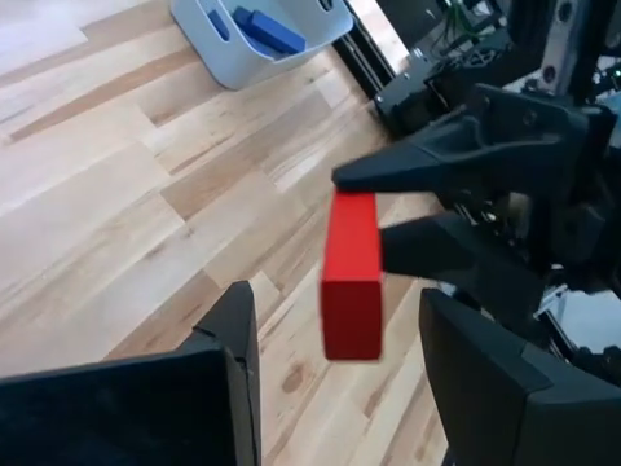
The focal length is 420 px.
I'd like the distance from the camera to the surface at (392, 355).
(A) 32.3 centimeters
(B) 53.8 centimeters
(B)

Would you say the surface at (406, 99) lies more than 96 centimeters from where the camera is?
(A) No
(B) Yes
(A)

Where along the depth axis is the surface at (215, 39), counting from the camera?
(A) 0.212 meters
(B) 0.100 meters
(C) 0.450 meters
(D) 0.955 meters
(C)

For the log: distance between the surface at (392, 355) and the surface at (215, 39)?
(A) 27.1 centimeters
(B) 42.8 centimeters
(B)

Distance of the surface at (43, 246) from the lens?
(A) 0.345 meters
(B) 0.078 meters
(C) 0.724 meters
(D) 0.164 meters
(A)

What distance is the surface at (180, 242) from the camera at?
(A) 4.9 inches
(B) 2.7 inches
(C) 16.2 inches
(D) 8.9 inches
(C)

